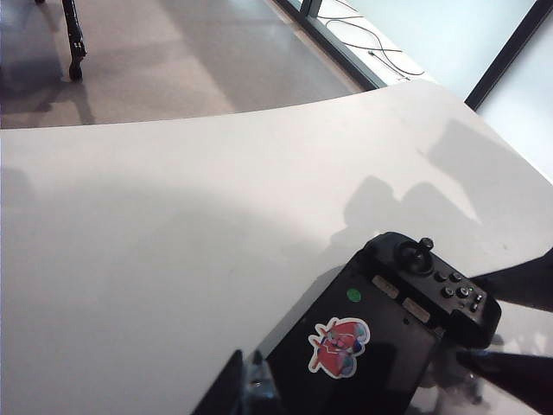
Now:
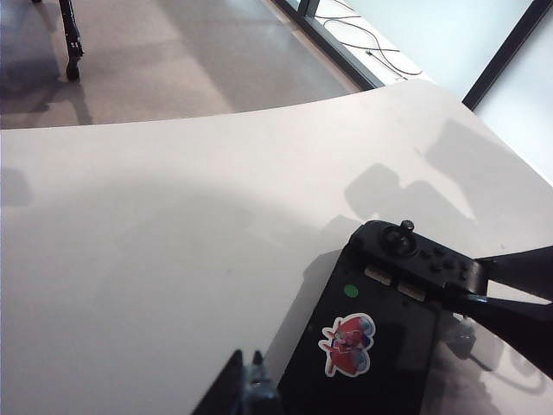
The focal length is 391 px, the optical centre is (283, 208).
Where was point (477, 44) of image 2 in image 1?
[480, 44]
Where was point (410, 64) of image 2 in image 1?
[413, 64]
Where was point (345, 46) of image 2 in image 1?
[347, 46]
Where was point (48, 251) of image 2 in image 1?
[49, 251]
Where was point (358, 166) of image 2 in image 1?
[360, 166]
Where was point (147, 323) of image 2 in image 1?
[148, 324]
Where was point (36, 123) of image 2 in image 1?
[39, 122]
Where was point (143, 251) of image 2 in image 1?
[144, 251]
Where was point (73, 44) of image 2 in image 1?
[76, 44]
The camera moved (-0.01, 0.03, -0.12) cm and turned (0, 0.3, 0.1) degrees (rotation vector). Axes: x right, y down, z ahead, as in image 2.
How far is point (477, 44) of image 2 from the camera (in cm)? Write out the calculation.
Match in image 1: (480, 44)
Lens distortion: small
Without the rotation = (480, 44) rotated by (0, -0.3, -0.1) degrees = (477, 44)
Disparity in x = 477 - 477 = 0 px, too small to triangulate
Depth by eye ≈ 147.1 cm
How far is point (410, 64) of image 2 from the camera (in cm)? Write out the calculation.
Match in image 1: (413, 64)
Lens distortion: small
Without the rotation = (413, 64) rotated by (0, -0.3, -0.1) degrees = (410, 64)
Disparity in x = 410 - 410 = 0 px, too small to triangulate
Depth by eye ≈ 177.6 cm
